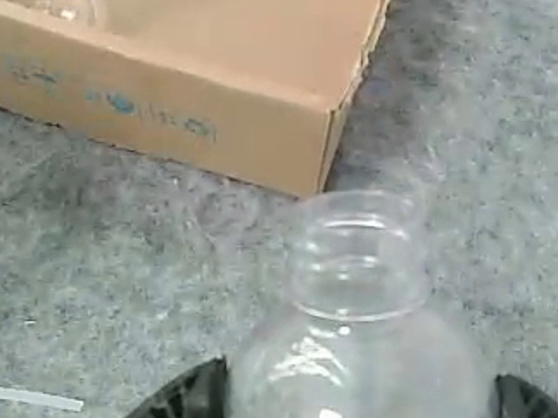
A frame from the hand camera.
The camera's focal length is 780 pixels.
Give me the range from the camera to pixel (534, 161).
10.4 inches.
Give me the range from the camera to pixel (130, 94).
9.2 inches.
Give me the range from the camera to pixel (211, 310).
9.5 inches.
Give me the range from the camera to pixel (180, 116).
9.3 inches.
Give me the range from the camera to pixel (505, 218).
10.0 inches.
Give me the range from the camera to pixel (156, 21).
11.7 inches.
